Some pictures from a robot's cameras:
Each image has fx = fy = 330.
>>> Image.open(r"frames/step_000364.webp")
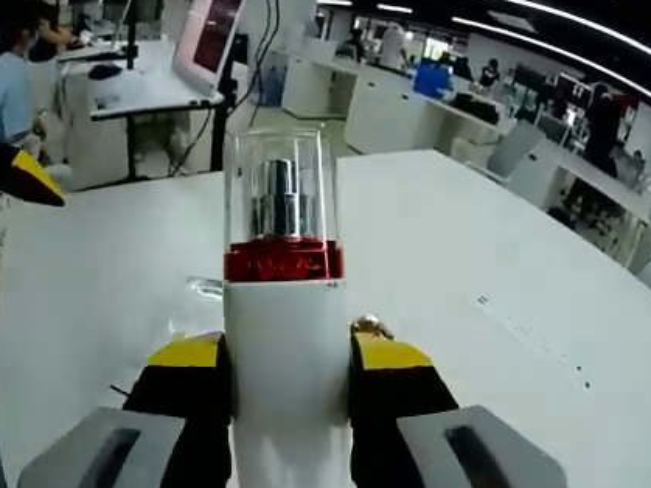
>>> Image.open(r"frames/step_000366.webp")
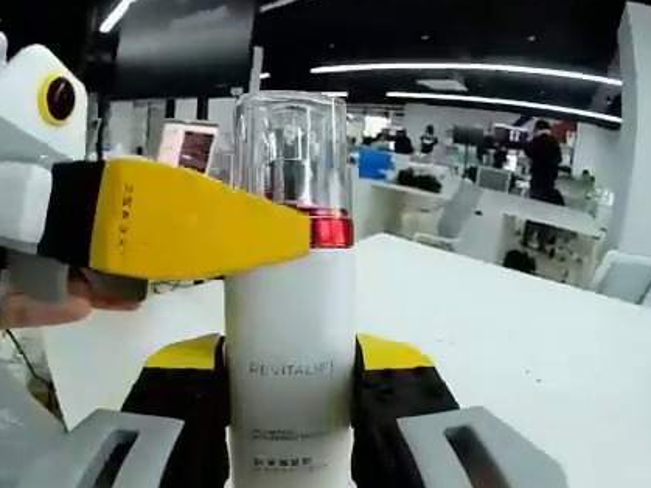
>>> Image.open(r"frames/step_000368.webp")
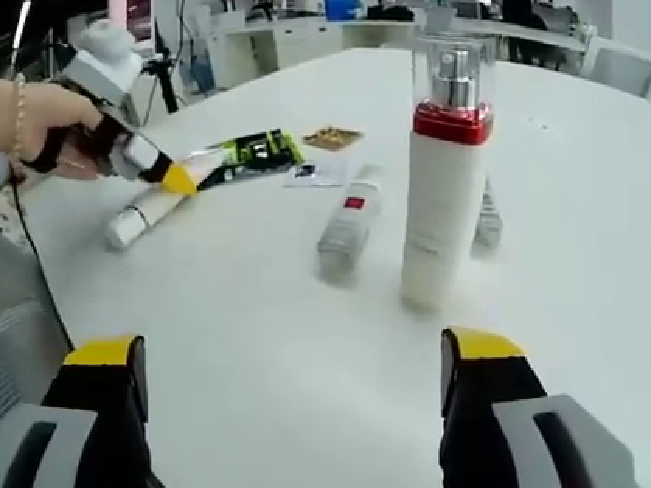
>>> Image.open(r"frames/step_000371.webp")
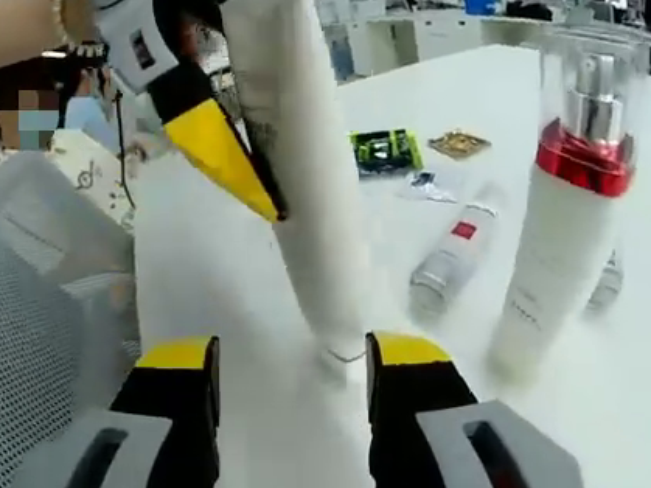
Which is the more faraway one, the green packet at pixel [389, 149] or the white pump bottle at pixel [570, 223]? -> The green packet.
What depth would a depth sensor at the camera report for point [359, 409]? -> Close to 0.5 feet.
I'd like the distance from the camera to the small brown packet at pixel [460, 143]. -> Maybe 1.2 feet.
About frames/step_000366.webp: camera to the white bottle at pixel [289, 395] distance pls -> Roughly 0.3 feet from the viewpoint.
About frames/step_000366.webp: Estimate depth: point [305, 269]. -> The camera is 0.3 feet from point [305, 269].
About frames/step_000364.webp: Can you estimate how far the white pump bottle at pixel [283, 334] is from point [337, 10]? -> Around 19.7 feet.
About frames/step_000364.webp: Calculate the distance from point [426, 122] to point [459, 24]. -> About 12.1 feet.
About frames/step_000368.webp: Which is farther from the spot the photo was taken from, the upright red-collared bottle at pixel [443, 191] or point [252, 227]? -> That's point [252, 227].
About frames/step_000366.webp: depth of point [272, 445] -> I'd estimate 0.3 feet.
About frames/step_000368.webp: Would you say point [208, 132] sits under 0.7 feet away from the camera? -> No.
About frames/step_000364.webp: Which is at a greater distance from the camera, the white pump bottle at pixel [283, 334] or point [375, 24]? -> The more distant is point [375, 24].
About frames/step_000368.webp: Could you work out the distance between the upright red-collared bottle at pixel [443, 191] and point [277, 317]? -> The distance is about 0.4 feet.
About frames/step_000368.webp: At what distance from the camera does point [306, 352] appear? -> About 0.7 feet from the camera.
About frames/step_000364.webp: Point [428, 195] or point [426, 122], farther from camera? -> Point [426, 122] is further.
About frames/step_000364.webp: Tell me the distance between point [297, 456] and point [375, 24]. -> Close to 19.6 feet.
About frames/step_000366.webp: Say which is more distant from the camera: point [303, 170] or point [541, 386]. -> Point [541, 386] is deeper.
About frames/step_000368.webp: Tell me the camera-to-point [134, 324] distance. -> Approximately 0.7 feet.
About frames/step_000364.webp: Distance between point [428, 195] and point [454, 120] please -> It comes to 7.2 feet.
